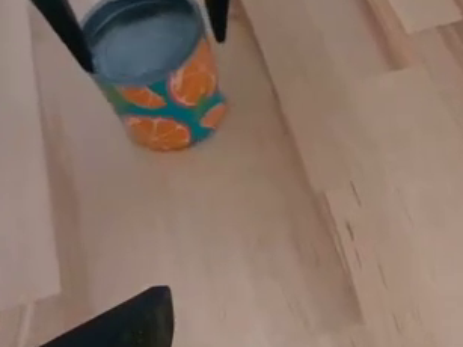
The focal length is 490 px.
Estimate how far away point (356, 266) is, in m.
0.25
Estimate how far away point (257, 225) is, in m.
0.26
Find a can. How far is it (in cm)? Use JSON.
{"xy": [154, 65], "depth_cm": 23.8}
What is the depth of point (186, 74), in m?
0.24
